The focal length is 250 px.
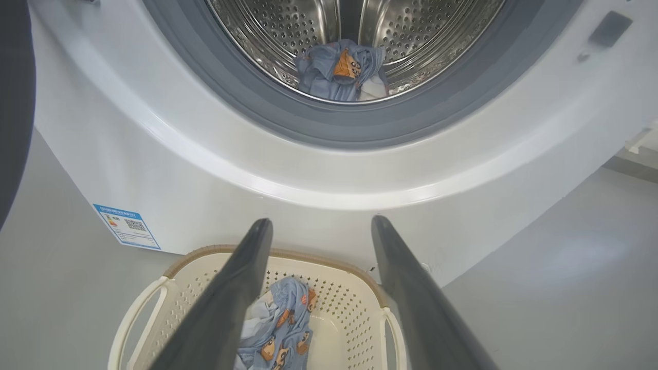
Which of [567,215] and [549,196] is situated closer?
[549,196]

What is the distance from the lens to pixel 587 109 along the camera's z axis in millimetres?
208

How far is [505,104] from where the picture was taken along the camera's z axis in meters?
0.222

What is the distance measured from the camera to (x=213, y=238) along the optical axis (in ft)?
1.221

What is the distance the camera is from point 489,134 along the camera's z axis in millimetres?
244

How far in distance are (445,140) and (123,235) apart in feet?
1.524

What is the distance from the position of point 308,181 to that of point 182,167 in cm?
13.7

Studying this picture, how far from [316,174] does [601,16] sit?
271 mm

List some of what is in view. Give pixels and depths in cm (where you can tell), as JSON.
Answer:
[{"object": "grey-blue rubber gasket", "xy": [247, 103], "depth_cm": 23.4}, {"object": "perforated steel drum", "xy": [267, 30]}, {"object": "washing machine door", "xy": [13, 103]}]

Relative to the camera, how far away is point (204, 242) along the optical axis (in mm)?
380

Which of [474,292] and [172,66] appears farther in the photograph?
[474,292]

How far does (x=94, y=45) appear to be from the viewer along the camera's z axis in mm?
195

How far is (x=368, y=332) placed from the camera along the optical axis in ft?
1.113

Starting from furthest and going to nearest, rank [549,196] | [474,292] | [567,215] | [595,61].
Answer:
[567,215] > [474,292] > [549,196] > [595,61]

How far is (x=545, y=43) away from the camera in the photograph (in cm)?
18.2

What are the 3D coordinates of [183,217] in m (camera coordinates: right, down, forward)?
(-0.193, 0.054, 0.334)

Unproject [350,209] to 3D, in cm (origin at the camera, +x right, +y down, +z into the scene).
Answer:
(2.8, 3.9, 30.7)

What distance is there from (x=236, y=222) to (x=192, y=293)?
0.371ft
